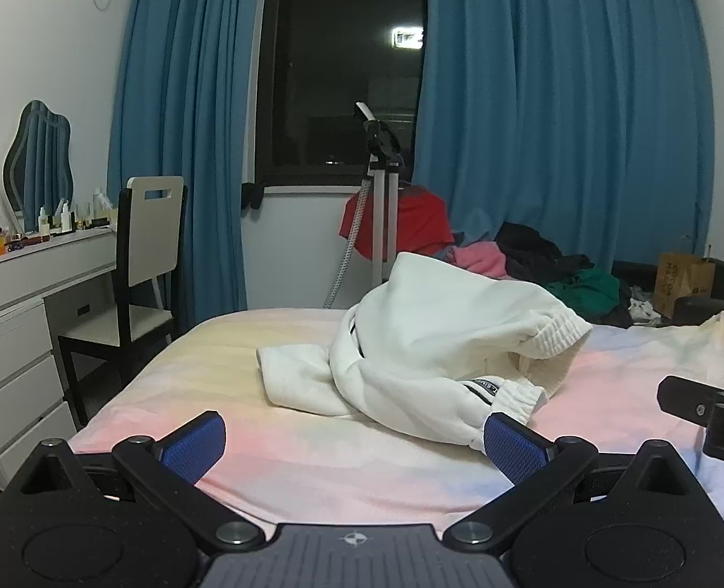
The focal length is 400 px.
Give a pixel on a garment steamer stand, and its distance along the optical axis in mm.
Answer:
(379, 203), 1426 mm

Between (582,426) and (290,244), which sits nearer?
(582,426)

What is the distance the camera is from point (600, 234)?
68.07 inches

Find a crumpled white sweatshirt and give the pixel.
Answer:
[422, 343]

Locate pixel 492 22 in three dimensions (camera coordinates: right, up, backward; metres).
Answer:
(0.646, 1.353, -1.580)

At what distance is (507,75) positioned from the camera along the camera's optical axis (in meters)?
1.627

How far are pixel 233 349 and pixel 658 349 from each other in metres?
0.857

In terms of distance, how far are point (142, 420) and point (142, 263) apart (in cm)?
112.7

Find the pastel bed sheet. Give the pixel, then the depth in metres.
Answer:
(299, 461), 0.379 metres

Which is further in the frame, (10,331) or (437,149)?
(437,149)

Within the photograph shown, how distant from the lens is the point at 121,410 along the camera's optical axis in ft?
1.443

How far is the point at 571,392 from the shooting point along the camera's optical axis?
0.544 metres

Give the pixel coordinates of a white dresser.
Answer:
(2, 311)

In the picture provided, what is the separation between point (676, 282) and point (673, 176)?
23.92 inches

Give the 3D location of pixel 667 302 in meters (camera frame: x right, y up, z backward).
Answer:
(1.355, -0.009, -1.407)

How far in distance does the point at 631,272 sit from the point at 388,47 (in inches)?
67.58

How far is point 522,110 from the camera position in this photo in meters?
1.688

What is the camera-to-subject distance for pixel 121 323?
1.299 m

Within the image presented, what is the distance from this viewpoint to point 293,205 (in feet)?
6.887

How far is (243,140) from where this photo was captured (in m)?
1.971

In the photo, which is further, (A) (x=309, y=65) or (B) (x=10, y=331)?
(A) (x=309, y=65)
